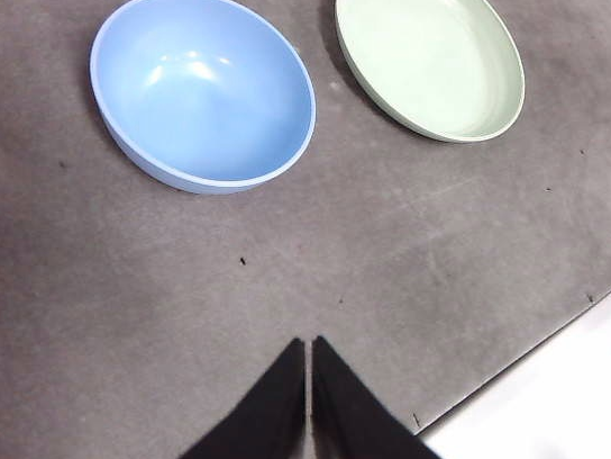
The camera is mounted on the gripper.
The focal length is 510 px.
the point at (472, 75) distance to camera:
19 inches
farthest of the point at (596, 426) and the point at (234, 293):
the point at (596, 426)
real distance the point at (334, 340) to the point at (545, 258):
9 inches
the point at (545, 258) camera depth:
18 inches
Distance (the point at (596, 426), the point at (234, 293)):
12 inches
distance from camera to the point at (318, 194):
15 inches
